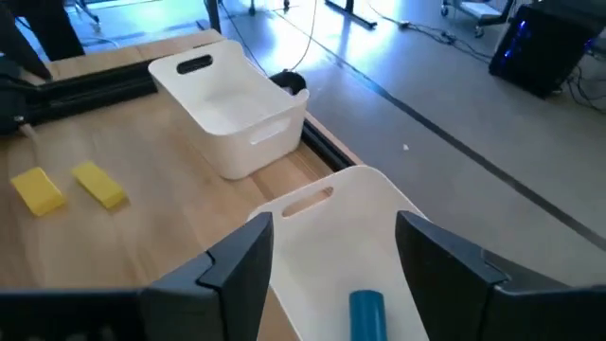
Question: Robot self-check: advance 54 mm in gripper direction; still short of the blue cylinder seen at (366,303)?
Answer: Yes

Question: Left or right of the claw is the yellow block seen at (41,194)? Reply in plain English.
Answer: The lateral correction needed for the yellow block seen at (41,194) is to the left.

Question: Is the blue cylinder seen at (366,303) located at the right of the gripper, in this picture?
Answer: Yes

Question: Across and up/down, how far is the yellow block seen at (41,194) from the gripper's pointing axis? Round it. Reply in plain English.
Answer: To center the yellow block seen at (41,194) on the tool axis, the gripper moves 31 cm left and 9 cm down.

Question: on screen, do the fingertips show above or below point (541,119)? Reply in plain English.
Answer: The fingertips appear below point (541,119) in the picture.

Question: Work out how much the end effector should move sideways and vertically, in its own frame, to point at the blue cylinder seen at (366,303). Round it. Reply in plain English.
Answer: The in-plane displacement from the gripper axis to the blue cylinder seen at (366,303) amounts to 4 cm right and 14 cm down.

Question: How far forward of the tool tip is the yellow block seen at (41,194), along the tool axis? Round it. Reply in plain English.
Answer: The approach-axis offset between the TCP and the yellow block seen at (41,194) is 21 cm.

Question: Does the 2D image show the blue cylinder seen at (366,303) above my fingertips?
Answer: No.

